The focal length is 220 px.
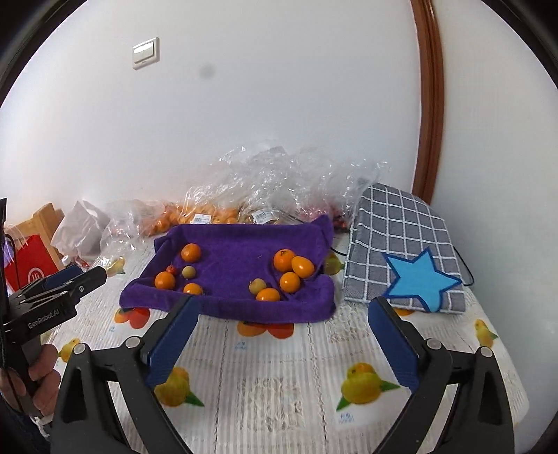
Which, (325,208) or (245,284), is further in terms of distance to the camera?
(325,208)

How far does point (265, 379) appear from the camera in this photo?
22.9cm

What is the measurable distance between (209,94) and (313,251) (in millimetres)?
473

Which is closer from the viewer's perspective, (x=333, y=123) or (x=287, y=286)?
(x=287, y=286)

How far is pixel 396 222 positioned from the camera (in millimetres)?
425

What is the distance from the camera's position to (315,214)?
483mm

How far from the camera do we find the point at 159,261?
38.3 cm

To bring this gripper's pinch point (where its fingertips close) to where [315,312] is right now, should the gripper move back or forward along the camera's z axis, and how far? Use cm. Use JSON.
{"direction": "forward", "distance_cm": 15.8}

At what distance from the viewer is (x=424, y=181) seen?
553 mm

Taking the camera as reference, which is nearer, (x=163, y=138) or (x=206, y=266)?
(x=206, y=266)

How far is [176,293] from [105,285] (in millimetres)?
237

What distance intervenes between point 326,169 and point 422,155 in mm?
373

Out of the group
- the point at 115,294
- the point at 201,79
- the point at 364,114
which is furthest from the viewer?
the point at 364,114

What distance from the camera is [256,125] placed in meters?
0.503

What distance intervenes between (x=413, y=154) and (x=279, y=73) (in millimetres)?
458

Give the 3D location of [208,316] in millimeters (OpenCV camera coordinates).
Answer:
(-119, 125, 310)

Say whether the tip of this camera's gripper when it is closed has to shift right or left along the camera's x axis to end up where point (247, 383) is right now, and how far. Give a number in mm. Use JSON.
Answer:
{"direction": "left", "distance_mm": 47}

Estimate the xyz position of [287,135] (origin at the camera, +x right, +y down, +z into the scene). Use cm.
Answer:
(1.0, -26.8, 52.2)

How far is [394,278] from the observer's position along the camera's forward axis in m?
0.332

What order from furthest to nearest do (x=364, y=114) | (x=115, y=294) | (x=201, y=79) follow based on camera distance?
1. (x=364, y=114)
2. (x=201, y=79)
3. (x=115, y=294)

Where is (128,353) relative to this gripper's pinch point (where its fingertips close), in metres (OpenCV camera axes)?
(-0.060, 0.008, -0.072)

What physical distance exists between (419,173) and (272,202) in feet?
1.542

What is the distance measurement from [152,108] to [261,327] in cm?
61.5

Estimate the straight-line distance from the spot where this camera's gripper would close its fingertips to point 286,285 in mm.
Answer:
208

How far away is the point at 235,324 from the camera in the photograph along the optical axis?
0.300m

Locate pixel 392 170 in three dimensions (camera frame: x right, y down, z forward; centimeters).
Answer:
(33.7, -20.6, 57.9)

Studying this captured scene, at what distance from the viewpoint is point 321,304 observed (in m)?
0.287
